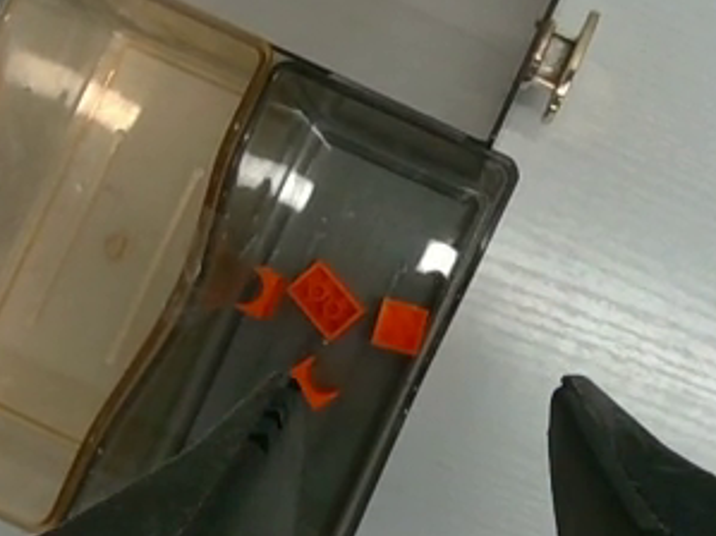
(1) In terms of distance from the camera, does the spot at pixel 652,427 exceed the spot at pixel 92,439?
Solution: Yes.
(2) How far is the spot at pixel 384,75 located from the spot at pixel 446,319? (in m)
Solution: approx 0.10 m
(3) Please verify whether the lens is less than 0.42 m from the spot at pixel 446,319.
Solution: Yes.
